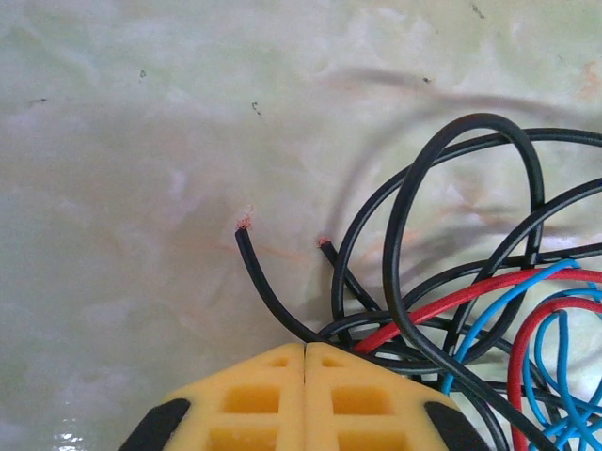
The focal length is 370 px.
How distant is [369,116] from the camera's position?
0.349 ft

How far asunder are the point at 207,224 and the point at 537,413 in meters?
0.116

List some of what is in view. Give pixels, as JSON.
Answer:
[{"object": "black cable", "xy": [265, 291]}]

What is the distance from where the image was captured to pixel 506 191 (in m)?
0.119

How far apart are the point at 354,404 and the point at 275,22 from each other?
0.313 ft

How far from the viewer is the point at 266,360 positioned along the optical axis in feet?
0.262

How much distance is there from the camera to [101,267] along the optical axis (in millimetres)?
89

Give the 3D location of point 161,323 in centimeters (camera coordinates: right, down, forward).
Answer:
(-3.5, 2.5, 9.3)

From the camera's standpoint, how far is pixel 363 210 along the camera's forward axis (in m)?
0.103

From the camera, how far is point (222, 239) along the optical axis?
0.096 metres

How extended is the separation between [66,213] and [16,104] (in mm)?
27

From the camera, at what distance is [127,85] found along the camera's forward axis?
0.296ft

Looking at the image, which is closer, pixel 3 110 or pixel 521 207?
pixel 3 110

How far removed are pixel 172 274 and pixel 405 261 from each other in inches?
2.59

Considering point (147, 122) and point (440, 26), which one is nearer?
point (147, 122)

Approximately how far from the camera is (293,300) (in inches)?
3.98

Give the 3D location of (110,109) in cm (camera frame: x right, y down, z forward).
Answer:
(-4.6, -2.8, 8.9)
